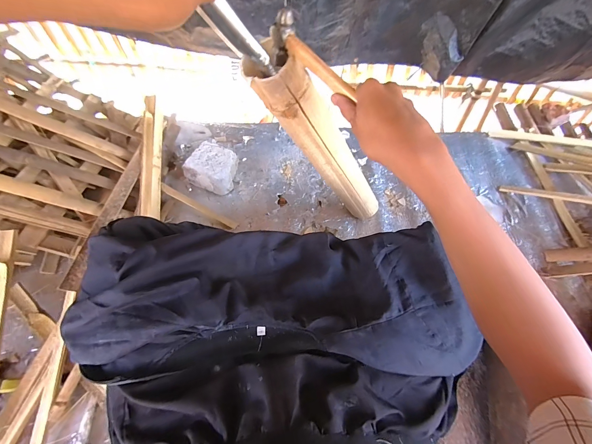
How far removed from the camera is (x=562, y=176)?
35.61 inches

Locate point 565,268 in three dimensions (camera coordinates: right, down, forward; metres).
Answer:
(0.657, 0.113, 0.702)

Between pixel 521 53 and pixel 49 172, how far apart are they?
1.65 metres

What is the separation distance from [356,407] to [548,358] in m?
0.23

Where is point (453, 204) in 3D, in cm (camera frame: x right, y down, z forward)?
(15.5, -1.7, 28.2)

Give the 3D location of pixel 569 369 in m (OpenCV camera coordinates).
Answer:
(0.252, 0.136, 0.265)

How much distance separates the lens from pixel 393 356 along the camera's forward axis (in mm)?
430

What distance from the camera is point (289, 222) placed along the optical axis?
797 mm

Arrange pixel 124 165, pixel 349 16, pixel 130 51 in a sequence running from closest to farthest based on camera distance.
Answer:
pixel 124 165
pixel 349 16
pixel 130 51

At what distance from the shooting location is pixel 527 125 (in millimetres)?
1043

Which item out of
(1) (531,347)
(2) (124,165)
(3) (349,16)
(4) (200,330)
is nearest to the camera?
(1) (531,347)

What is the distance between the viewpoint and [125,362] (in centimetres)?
42.5

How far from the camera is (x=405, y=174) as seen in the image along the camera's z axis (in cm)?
30.0

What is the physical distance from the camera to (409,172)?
29.8 cm

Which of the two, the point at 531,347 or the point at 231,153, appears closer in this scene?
the point at 531,347

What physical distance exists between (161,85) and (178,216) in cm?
117.9

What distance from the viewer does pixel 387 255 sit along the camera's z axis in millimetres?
516

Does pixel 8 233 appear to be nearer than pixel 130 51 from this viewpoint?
Yes

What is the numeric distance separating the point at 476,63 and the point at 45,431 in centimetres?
173.2

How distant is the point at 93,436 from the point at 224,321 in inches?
13.34

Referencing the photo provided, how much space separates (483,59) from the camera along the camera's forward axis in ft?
3.94

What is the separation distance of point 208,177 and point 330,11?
2.486 ft

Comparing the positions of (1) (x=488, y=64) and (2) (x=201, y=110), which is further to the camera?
(2) (x=201, y=110)
